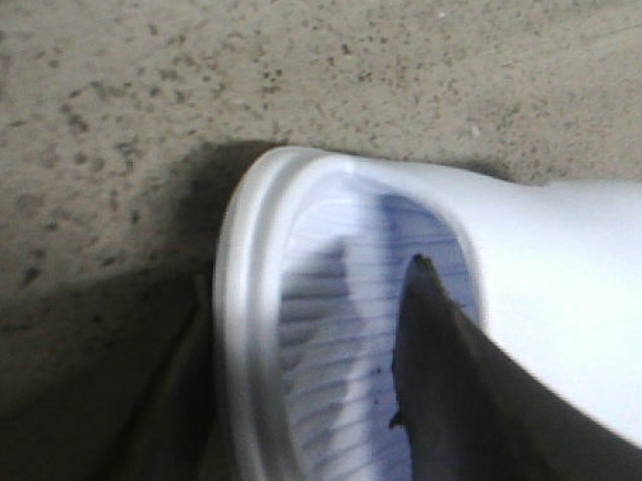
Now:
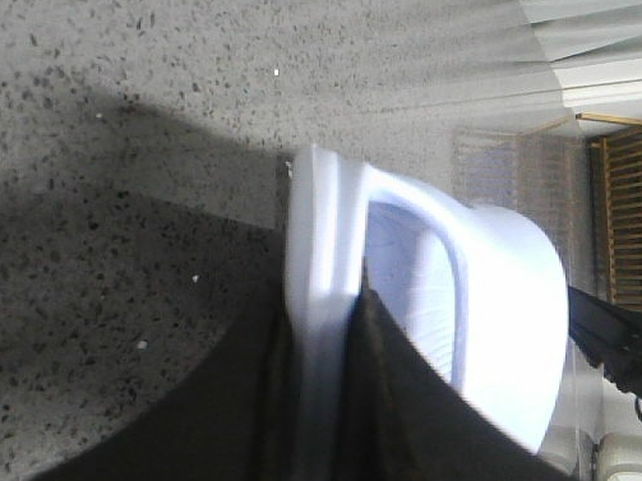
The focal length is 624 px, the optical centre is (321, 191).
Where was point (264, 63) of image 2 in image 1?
[425, 5]
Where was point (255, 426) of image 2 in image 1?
on the gripper
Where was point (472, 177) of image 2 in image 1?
out of view
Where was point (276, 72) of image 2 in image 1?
[441, 13]
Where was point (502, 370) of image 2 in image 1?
out of view
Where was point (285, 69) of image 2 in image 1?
[452, 8]
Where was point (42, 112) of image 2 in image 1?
[173, 107]
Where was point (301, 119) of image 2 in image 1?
[480, 64]
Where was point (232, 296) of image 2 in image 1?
hidden
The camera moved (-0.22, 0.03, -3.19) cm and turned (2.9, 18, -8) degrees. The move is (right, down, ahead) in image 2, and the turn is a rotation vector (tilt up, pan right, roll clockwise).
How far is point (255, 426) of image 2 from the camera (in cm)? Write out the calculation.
In image 1: it moves with the camera, so can't triangulate
Estimated depth ≈ 7.1 cm
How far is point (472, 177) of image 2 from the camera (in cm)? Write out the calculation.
In image 1: out of view, so can't triangulate
Estimated depth ≈ 51.9 cm
